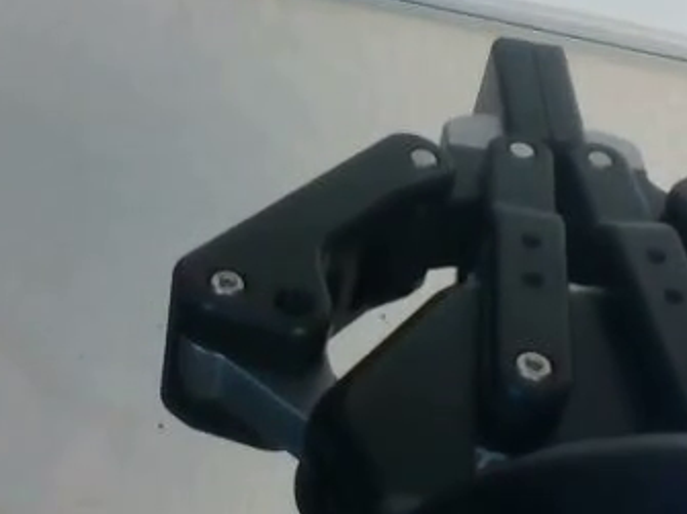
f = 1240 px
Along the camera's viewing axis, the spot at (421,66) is 52.7 cm out.
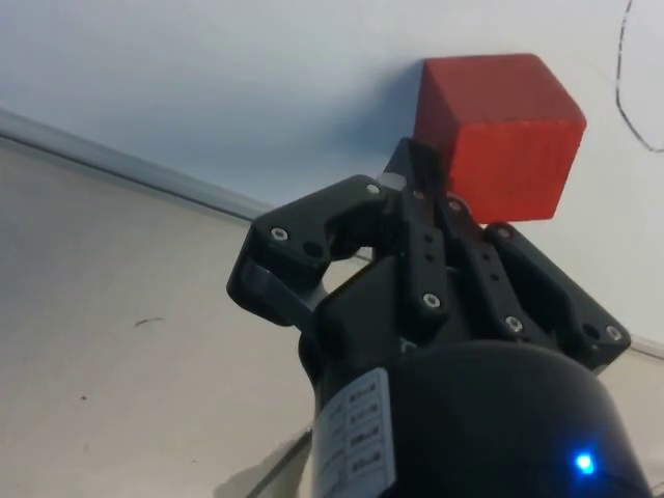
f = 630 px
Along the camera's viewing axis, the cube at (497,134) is 21.5 cm out.
